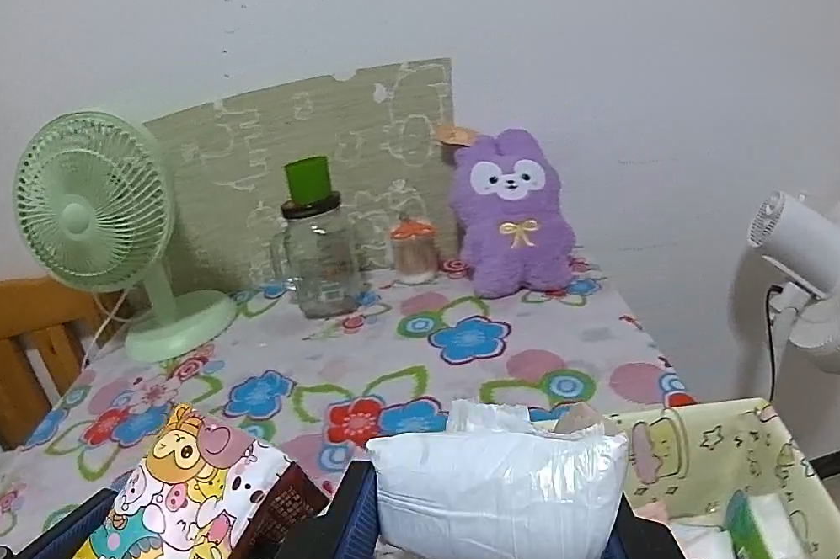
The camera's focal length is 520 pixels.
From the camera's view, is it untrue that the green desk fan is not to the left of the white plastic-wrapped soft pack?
yes

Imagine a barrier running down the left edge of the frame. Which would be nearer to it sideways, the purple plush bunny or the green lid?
the green lid

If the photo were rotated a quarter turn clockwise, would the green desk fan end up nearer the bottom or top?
top

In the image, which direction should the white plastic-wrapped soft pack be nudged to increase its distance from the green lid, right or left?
right

